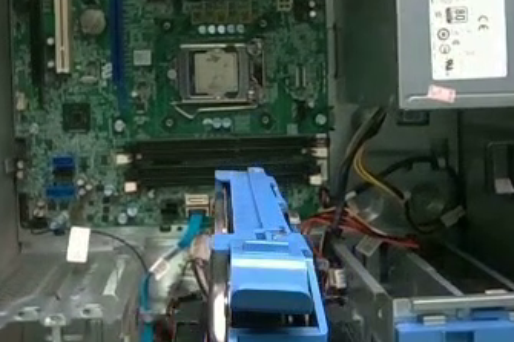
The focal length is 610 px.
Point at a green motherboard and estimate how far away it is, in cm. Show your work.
Location: (172, 49)
Endpoints: (14, 74), (327, 65)
Size in the image = √((327 - 14)² + (74 - 65)²) = 313 px
Actual size ≈ 24.3 cm
Distance from the camera = focal length × actual size / size in the image = 610 × 24.3 / 313 = 47.4 cm
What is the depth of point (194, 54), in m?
0.470
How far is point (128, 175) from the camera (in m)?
0.467
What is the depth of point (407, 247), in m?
0.452
